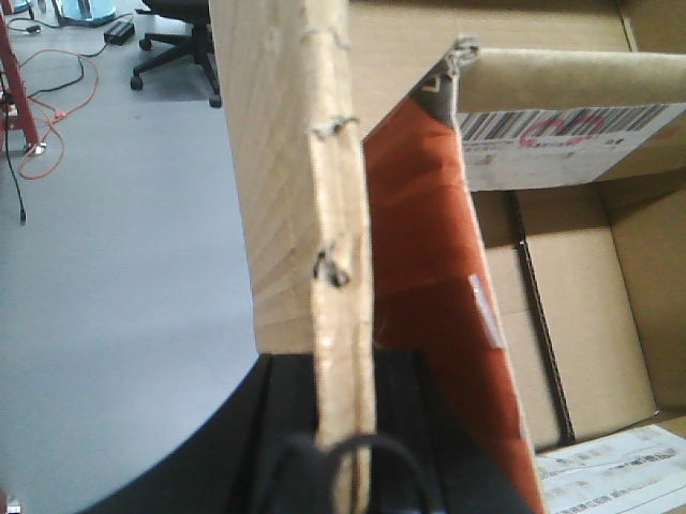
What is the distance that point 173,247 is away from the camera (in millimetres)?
1348

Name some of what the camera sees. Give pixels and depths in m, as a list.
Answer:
- barcode label (557, 145): 0.247 m
- reddish-brown panel (429, 246): 0.172 m
- brown corrugated cardboard box wall (308, 183): 0.103 m

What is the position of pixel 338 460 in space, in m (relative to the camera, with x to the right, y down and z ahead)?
(0.001, 0.034, 0.078)

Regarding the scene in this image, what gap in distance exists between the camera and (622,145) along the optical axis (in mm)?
266

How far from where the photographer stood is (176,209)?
1.43 meters

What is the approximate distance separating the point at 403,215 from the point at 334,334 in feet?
0.33

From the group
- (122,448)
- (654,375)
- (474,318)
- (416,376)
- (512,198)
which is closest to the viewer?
(416,376)

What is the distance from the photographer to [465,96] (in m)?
0.19

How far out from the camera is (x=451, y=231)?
0.531 ft

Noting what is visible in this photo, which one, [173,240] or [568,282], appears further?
[173,240]

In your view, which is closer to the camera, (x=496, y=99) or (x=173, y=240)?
(x=496, y=99)

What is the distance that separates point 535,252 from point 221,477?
277 mm

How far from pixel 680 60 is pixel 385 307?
15.9 centimetres

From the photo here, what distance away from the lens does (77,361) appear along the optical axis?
1152 millimetres

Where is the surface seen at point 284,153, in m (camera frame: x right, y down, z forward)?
(-0.011, -0.019, 0.124)

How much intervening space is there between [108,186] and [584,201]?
1355 millimetres

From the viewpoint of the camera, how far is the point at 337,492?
0.248 feet

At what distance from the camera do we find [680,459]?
24.9cm
